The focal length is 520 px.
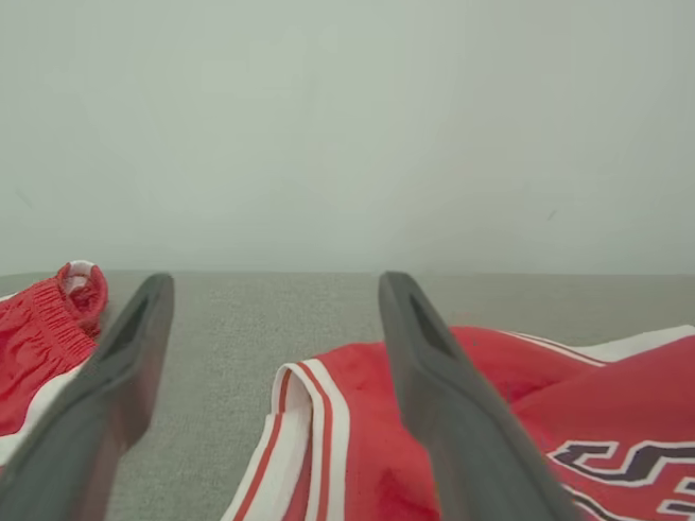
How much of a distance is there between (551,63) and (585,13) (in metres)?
0.051

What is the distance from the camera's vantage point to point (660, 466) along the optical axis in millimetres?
210

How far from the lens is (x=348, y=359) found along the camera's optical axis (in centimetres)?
26.1

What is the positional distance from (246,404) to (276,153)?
1.097 feet

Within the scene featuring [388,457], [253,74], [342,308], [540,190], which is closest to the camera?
[388,457]

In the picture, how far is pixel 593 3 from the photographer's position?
0.525 meters

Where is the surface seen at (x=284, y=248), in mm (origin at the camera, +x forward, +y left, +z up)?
(596, 74, 14)

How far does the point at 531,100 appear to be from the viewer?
55.5 cm

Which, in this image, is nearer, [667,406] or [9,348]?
[667,406]

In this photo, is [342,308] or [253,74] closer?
[342,308]

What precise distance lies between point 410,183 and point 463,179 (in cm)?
5.7

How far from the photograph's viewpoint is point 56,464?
2.44 inches

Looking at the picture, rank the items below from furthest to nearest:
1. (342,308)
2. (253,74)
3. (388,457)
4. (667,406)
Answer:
(253,74), (342,308), (667,406), (388,457)

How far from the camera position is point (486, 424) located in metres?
0.080

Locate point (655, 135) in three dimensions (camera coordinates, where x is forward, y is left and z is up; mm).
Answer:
(582, -318, 131)

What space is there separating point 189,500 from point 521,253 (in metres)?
0.496

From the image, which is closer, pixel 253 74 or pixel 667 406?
pixel 667 406

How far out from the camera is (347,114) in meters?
0.542

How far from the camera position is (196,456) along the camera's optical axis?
9.75 inches

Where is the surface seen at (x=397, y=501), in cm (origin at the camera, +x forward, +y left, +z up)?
(19.6, -1.9, -9.2)

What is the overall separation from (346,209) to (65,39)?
1.125ft

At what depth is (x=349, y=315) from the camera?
0.377 meters

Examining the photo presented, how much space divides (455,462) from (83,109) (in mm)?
559
